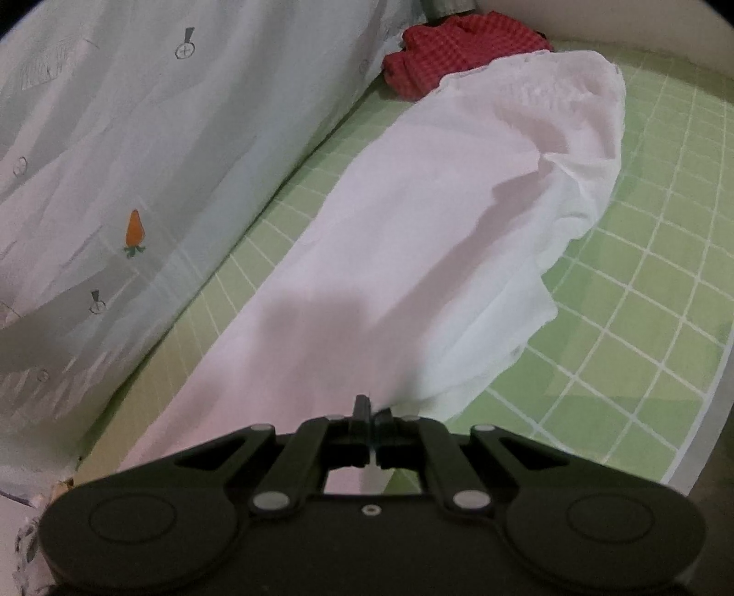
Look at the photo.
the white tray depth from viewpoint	Not found
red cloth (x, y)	x=459, y=46
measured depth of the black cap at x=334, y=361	No black cap in this image
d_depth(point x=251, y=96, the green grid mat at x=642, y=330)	0.225 metres
